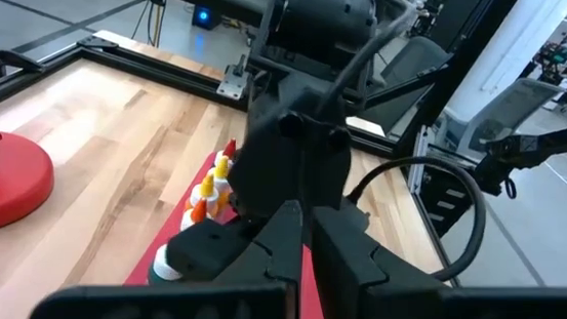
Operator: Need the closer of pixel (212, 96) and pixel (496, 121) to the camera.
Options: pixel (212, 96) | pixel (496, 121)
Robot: pixel (212, 96)
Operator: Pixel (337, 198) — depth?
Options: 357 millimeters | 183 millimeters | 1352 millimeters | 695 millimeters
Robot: 183 millimeters
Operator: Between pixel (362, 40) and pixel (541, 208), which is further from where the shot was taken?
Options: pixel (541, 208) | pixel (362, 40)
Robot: pixel (541, 208)
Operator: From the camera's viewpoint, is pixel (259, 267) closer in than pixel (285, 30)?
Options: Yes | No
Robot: Yes
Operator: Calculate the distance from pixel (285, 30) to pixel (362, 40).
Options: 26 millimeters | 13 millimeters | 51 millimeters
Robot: 51 millimeters
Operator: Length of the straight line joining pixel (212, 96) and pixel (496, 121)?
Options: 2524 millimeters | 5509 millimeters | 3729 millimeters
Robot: 2524 millimeters
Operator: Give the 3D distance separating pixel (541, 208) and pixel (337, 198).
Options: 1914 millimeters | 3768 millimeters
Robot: 3768 millimeters
